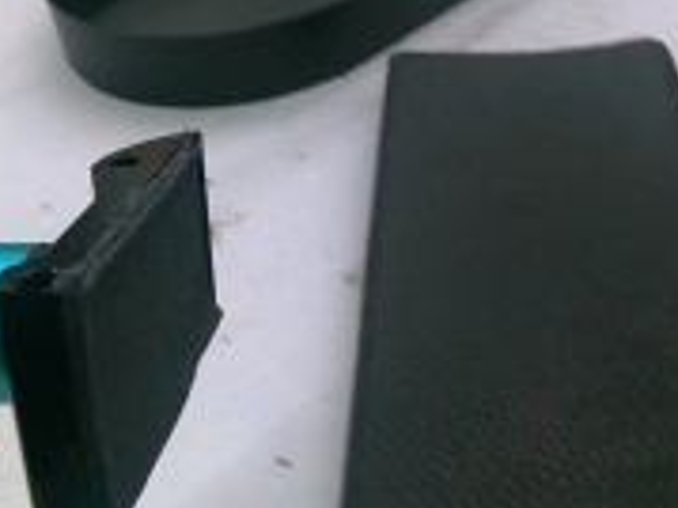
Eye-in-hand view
Tell me how far into the scene the spot at pixel 20,214 sits, measured from the camera. Answer in a sentence. -> The spot at pixel 20,214 has a depth from the camera of 27.1 cm.
Estimate the distance from the camera to the wallet at 588,308. Answer in a sentence. -> The photo places the wallet at 588,308 at a depth of 19.2 cm.
Judging from the image, how far is the wallet at 588,308 from the spot at pixel 426,206? Answer in a sentence. -> The straight-line distance between the wallet at 588,308 and the spot at pixel 426,206 is 5.4 cm.
Estimate the distance from the camera to the spot at pixel 35,437. Answer in a sentence. -> The depth of the spot at pixel 35,437 is 7.9 cm.
What distance is there between the spot at pixel 20,214 and the spot at pixel 39,54? Answer in a sentence. -> The real-world distance between the spot at pixel 20,214 and the spot at pixel 39,54 is approximately 10.3 cm.
